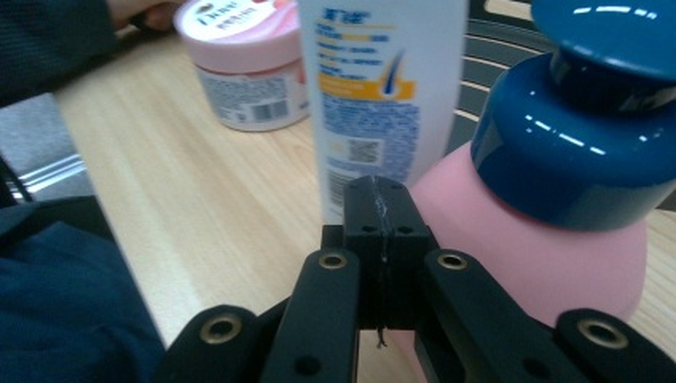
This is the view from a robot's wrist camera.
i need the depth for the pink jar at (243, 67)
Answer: It's about 21.9 cm away.
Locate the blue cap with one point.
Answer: (571, 158)
